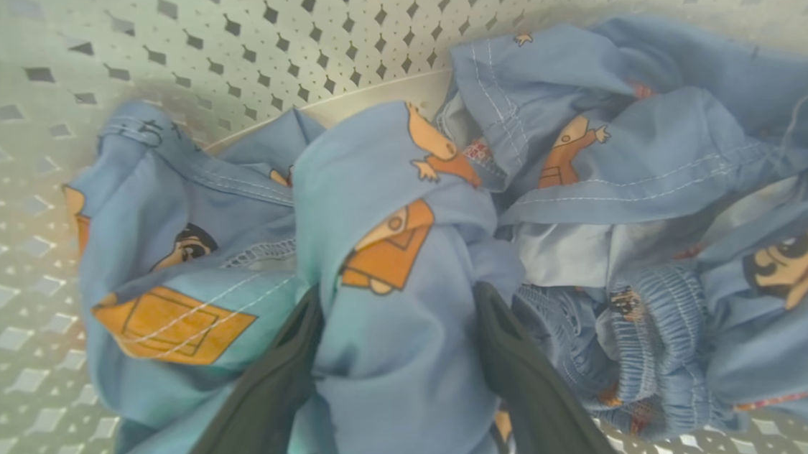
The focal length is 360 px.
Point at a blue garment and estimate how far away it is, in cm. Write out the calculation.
Pixel: (643, 117)
Edge pixels: (654, 18), (654, 438)
Size in pixels = 438 - 18 = 420 px
Actual size ≈ 15.3 cm
Distance = focal length · actual size / size in pixels = 360 · 15.3 / 420 = 13.1 cm
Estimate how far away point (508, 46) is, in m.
0.138
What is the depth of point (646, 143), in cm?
12.3
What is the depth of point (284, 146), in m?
0.146
